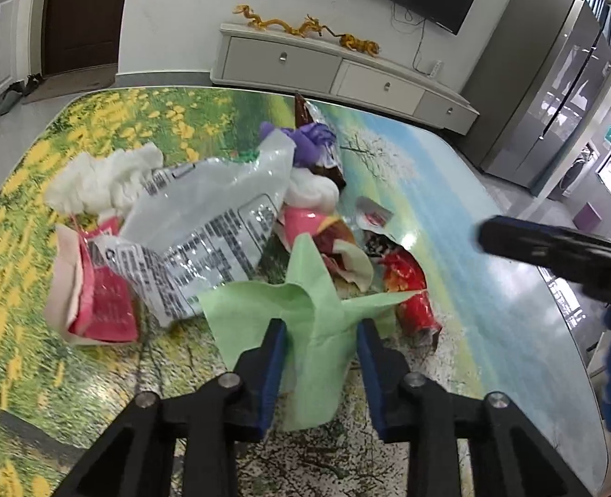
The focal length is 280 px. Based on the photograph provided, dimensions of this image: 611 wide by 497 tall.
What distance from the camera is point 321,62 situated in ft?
4.02

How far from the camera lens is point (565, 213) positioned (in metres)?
2.32

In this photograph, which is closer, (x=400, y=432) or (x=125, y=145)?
(x=400, y=432)

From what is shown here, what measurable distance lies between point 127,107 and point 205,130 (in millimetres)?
115

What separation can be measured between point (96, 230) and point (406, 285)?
185mm

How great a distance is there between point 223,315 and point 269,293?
22 millimetres

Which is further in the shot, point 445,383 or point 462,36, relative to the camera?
point 462,36

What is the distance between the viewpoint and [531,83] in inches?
47.02

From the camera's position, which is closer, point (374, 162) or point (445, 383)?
point (445, 383)

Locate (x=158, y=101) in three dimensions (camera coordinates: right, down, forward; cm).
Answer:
(-17.5, -17.0, 26.8)

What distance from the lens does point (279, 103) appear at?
32.6 centimetres

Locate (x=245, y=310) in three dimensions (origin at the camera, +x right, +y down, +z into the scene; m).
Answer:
(-0.025, 0.026, 0.116)

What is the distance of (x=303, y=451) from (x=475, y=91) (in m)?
2.43

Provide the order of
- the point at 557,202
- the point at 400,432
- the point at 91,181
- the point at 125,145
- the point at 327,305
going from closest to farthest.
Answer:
the point at 400,432, the point at 327,305, the point at 91,181, the point at 125,145, the point at 557,202

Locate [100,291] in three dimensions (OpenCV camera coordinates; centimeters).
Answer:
(-9.5, 1.9, 10.5)

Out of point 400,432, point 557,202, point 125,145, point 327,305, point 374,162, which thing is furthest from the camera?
point 557,202

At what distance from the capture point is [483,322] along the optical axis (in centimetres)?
18.6

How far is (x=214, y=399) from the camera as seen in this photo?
67mm

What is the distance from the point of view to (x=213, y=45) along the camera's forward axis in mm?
1242

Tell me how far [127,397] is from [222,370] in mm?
50

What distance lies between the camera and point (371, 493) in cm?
9.6

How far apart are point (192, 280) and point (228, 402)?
0.257 ft

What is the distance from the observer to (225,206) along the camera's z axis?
0.470 feet
